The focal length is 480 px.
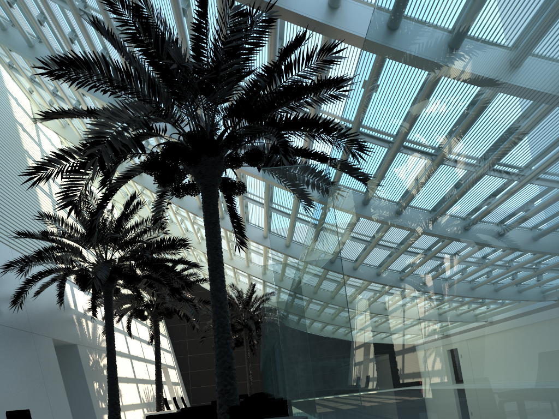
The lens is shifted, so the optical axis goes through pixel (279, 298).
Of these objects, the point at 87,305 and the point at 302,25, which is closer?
the point at 302,25

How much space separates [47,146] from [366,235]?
21.3 m

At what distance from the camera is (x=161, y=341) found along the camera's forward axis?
32.8 m

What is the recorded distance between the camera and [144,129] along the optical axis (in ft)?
23.4

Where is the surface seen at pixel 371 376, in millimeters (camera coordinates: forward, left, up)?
(2900, -561, -477)

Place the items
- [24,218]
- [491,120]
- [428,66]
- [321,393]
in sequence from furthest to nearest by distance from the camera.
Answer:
[24,218] → [321,393] → [428,66] → [491,120]

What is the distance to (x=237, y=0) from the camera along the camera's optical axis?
7356 millimetres

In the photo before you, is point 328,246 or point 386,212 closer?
point 386,212

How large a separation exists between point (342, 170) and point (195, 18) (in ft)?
15.7

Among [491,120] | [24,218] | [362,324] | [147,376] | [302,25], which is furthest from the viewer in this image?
[147,376]

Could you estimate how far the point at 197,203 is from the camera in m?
19.3

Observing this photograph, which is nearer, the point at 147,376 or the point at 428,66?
the point at 428,66

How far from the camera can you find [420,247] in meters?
1.87

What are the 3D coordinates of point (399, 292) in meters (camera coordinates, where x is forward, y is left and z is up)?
(2.19, -0.55, 0.03)

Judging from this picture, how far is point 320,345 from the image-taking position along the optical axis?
3340 mm

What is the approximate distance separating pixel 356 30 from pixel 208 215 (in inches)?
140

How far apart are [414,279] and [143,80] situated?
561cm

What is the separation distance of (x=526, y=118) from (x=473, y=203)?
1.09 feet

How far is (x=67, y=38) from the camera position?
469 inches

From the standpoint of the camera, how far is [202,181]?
279 inches

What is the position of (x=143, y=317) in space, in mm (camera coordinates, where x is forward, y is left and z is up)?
(18109, 5161, -732)

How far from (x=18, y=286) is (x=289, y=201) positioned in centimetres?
1185

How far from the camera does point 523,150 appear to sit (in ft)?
3.73
